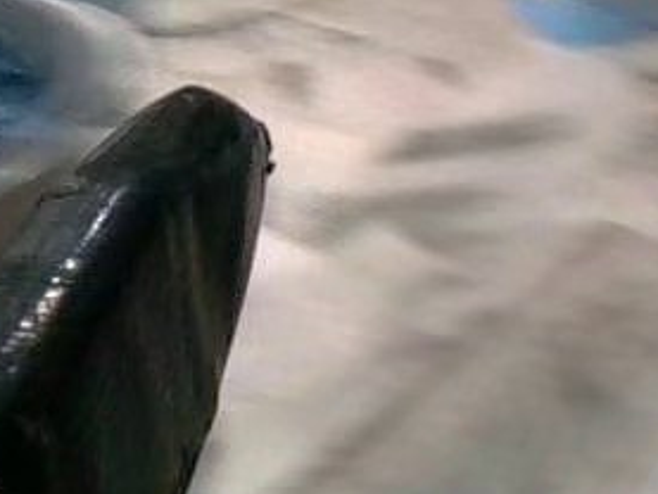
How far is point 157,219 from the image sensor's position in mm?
78

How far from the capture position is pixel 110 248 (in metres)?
0.073

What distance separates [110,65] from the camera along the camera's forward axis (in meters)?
0.686

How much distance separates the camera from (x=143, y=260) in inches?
2.98

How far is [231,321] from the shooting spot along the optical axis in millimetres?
101

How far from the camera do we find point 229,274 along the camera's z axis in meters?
0.096

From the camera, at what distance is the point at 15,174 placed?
570 mm
